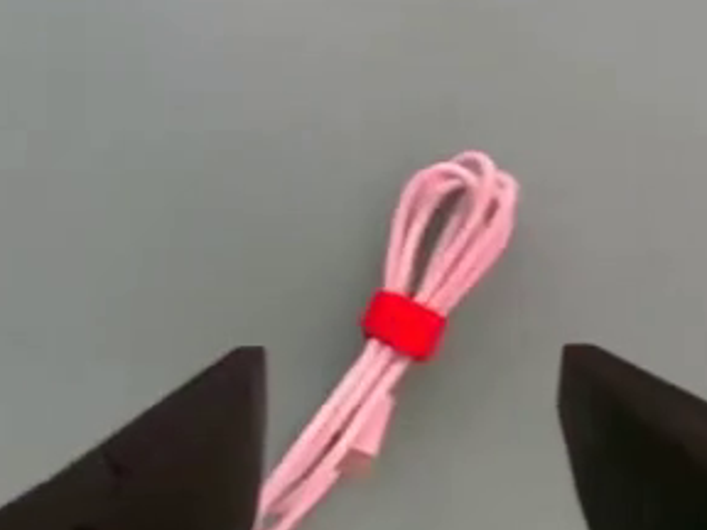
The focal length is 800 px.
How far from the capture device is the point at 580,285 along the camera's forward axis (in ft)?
0.794

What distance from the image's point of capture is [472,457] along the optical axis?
24.1cm

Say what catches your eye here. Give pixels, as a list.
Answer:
- red tie (401, 342)

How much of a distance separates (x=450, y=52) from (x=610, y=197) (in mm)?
67

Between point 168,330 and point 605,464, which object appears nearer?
point 605,464

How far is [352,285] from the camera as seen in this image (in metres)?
0.247

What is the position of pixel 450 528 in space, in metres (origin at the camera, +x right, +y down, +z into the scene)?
(0.029, 0.079, 0.240)

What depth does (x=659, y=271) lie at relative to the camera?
241 mm

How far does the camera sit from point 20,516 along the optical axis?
0.208 feet

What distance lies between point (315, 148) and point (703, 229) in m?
0.121

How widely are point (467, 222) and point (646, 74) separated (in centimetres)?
8.0

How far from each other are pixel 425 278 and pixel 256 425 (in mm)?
131

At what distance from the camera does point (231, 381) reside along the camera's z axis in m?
0.092

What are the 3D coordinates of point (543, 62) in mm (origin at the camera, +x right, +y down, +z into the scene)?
(59, -63, 247)

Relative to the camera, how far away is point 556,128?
24.6 cm

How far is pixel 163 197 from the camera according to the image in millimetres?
253

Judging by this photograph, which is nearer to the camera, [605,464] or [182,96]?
[605,464]
